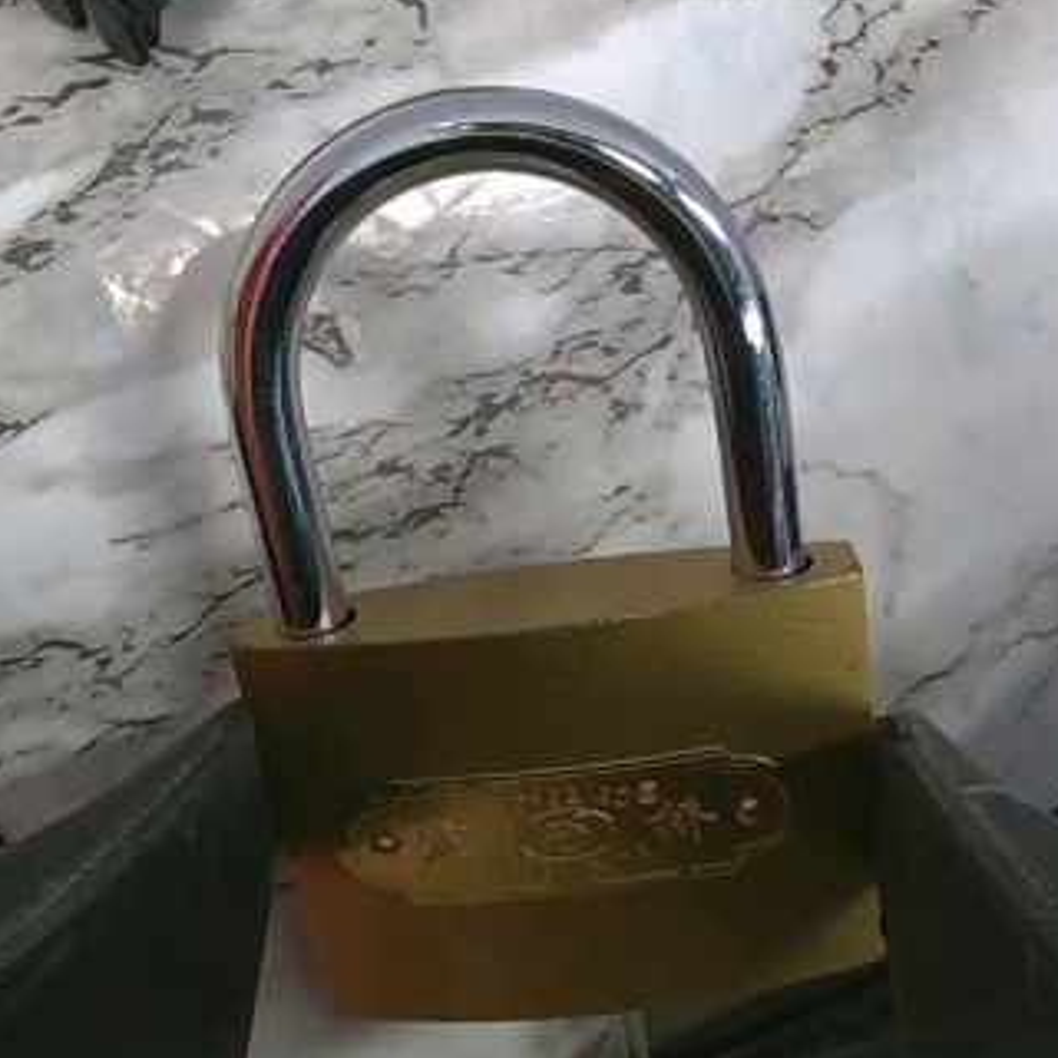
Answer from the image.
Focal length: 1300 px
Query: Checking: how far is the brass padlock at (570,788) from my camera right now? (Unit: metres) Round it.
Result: ~0.14 metres.
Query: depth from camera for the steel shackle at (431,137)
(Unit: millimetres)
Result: ~114 millimetres.
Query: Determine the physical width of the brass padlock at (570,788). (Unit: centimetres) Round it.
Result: ~5 centimetres.
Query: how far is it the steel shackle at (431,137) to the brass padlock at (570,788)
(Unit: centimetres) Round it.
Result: ~7 centimetres.
